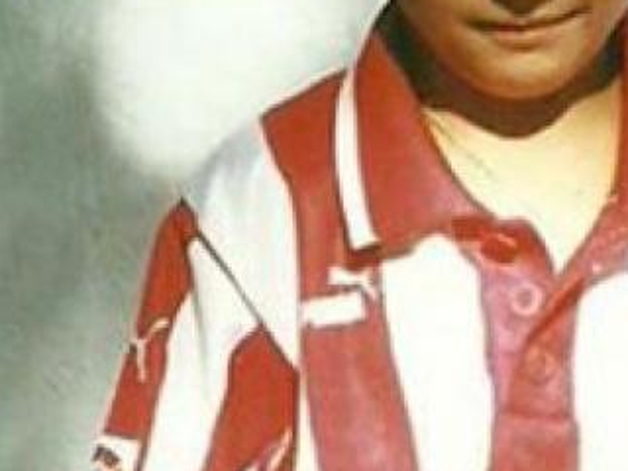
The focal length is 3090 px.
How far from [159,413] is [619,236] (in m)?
0.27

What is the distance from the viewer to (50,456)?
2.10 metres

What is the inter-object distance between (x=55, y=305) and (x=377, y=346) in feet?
1.59

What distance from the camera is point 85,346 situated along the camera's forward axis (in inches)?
82.2

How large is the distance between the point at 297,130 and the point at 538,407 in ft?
0.71

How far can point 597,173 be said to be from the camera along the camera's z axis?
5.53 ft

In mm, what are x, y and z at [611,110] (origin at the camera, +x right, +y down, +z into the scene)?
(164, -69, 1701)

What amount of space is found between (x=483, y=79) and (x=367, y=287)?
0.13 m

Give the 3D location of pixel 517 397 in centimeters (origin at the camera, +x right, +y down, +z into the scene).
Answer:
(11, 9, 164)

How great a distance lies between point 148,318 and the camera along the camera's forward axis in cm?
171

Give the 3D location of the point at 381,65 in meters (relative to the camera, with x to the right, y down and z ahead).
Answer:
(0.04, -0.09, 1.70)

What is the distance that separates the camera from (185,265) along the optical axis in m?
1.70

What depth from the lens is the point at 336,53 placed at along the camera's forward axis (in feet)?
6.76

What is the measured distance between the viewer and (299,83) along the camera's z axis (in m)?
2.06

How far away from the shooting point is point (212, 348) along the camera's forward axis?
1.67 m

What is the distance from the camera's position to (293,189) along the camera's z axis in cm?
169

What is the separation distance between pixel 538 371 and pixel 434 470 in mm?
76
